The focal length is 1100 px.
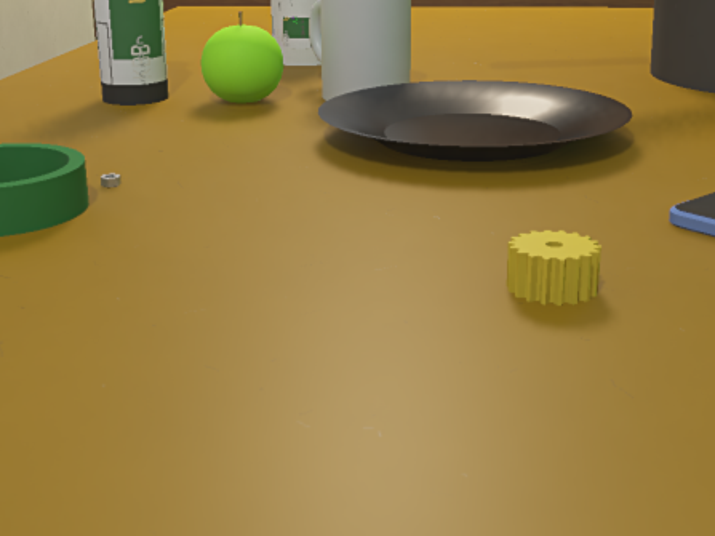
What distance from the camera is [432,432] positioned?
0.338 meters

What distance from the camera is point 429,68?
36.72 inches

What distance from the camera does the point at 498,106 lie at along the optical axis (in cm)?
74.8

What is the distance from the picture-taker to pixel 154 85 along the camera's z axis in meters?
0.804

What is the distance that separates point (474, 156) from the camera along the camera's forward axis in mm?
632

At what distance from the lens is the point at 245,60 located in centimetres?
77.0

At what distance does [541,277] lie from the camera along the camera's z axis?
1.422 feet

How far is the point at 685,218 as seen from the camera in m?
0.518

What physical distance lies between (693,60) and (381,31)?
237mm

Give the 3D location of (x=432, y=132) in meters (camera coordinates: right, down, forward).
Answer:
(0.047, -0.085, 0.695)

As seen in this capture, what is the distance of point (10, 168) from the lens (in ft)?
1.937

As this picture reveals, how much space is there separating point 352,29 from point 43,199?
321 millimetres

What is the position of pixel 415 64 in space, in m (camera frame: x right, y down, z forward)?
(0.049, -0.174, 0.948)

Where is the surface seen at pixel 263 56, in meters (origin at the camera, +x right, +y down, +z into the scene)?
(-0.067, -0.149, 0.775)
